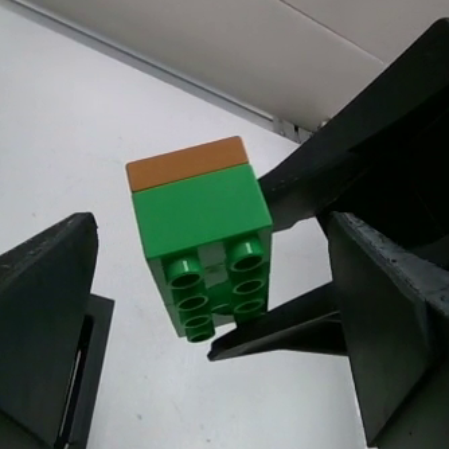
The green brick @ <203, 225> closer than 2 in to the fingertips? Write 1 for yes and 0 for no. 1
